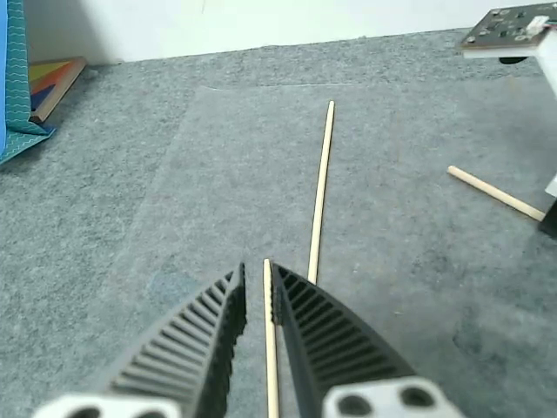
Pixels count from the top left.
The distance between the lens and the long chopstick at (321, 192) is 304 millimetres.
The distance from the camera to pixel (488, 158) is 302 millimetres.
The distance between the camera and pixel (143, 25) comes out to 451 millimetres.
The distance from pixel (87, 18) to the long chopstick at (321, 192) is 357 millimetres.
Between pixel (486, 60) and pixel (104, 41), the nearer to the camera turns out to be pixel (486, 60).
